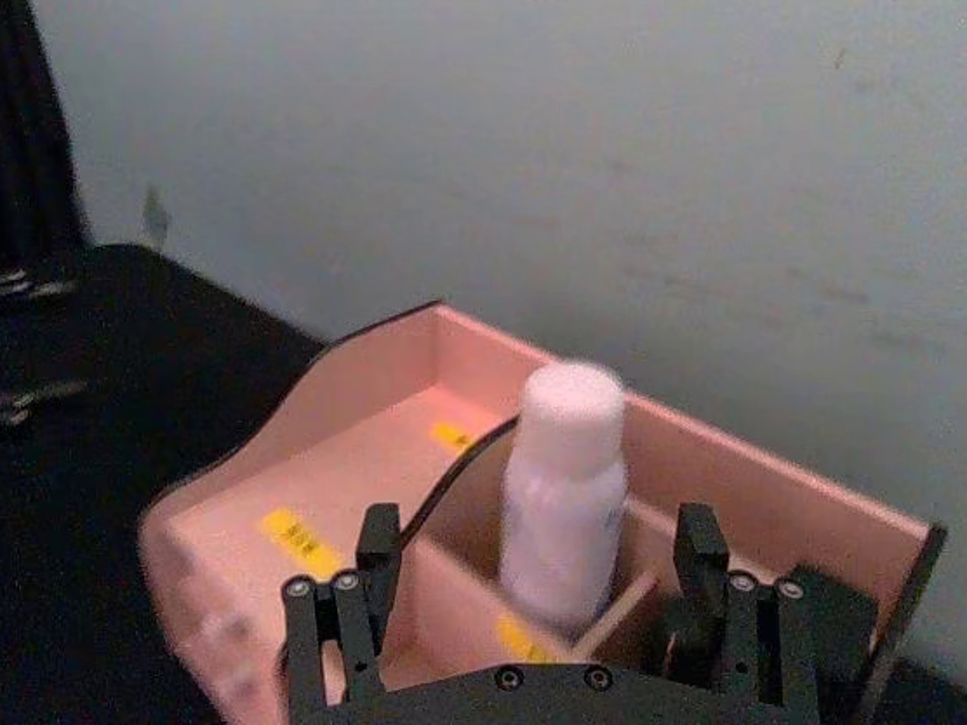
<question>How wide should I open the fingers to get around the watermelon frost? Answer in meters.</question>
<answer>0.045 m</answer>
<question>The length of the watermelon frost is what? Answer in meters.</question>
<answer>0.103 m</answer>
<question>Could you estimate how far the tiered storage box is from the camera? Answer in meters.</question>
<answer>0.357 m</answer>
<question>What's the range from the camera to the watermelon frost? Answer in meters.</question>
<answer>0.231 m</answer>
